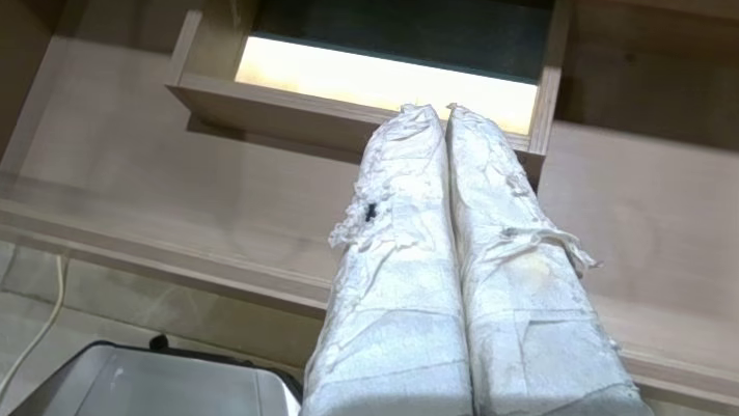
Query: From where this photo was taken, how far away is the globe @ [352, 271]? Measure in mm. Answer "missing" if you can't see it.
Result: missing
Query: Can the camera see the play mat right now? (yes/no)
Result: no
